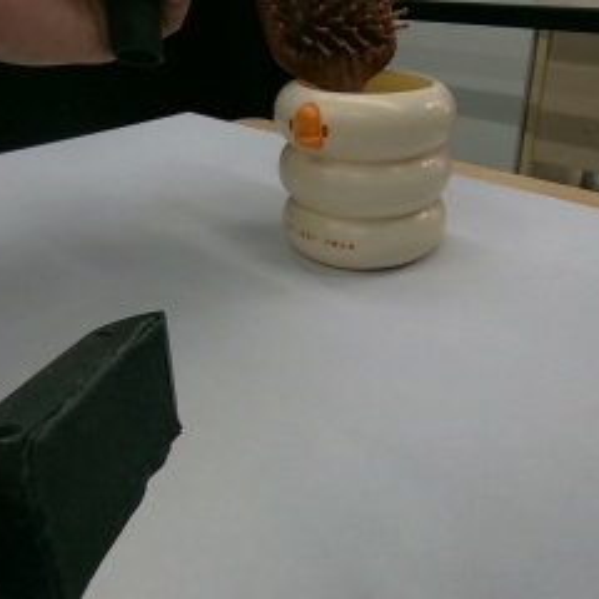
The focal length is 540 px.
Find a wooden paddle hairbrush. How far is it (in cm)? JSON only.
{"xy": [330, 36], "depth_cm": 29.8}
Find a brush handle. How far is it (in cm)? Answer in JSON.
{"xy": [136, 38], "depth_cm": 27.6}
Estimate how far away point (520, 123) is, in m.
1.436
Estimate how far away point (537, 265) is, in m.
0.332
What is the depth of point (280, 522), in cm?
17.7
